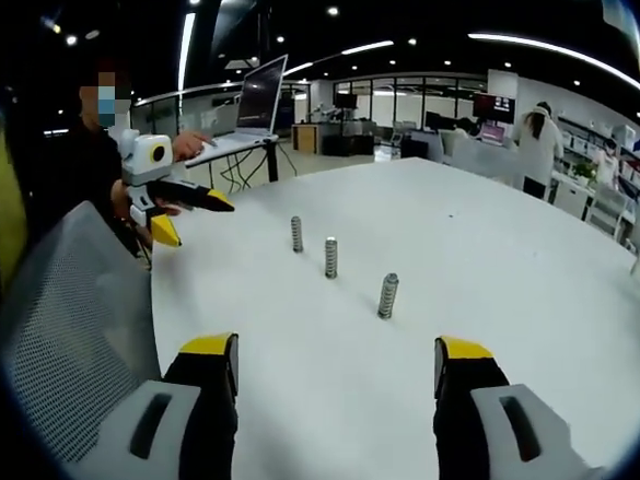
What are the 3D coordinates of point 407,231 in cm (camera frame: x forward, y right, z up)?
(41.4, 16.4, 1.6)

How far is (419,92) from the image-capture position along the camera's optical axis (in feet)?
15.45

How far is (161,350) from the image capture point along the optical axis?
0.646 ft

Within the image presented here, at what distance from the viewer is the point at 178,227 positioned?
460 mm

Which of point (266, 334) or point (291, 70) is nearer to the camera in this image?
point (266, 334)

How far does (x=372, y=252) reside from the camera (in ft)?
1.18

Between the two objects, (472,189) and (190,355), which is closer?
(190,355)

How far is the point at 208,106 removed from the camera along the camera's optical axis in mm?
4946

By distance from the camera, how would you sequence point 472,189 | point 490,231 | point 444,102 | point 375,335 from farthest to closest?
1. point 444,102
2. point 472,189
3. point 490,231
4. point 375,335

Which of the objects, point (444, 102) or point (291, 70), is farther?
point (291, 70)

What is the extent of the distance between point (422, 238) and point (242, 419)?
0.38 metres

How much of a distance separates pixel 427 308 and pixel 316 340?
5.34 inches

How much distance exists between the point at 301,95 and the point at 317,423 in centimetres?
674.7

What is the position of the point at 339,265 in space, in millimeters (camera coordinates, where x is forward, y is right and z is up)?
(333, 28, -36)

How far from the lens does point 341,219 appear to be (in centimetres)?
46.4

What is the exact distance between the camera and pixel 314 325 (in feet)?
0.79

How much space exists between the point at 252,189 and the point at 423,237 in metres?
0.49

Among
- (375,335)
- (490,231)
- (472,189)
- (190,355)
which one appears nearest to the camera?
(190,355)

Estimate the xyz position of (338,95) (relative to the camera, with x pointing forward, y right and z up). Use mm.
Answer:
(4121, 351, 2981)

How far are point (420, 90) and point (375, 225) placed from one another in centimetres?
622.7

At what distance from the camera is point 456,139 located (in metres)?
1.02

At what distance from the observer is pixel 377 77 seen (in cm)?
501.5

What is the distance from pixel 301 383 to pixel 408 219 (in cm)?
38.6
